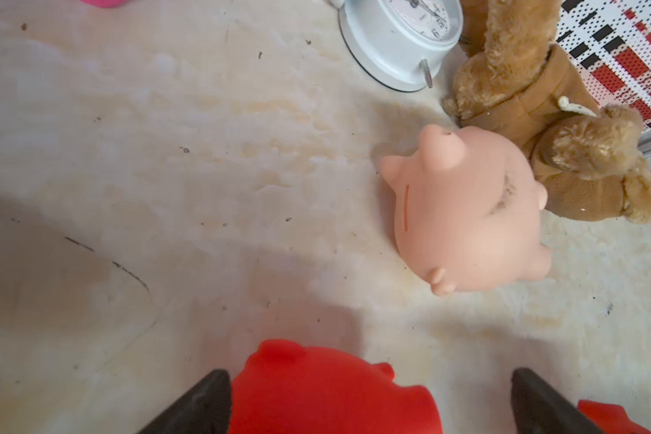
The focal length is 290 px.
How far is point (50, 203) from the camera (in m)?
0.154
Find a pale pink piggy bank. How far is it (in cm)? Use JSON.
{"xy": [470, 194], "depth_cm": 18.1}
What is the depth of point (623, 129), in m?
0.221
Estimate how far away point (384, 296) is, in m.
0.236
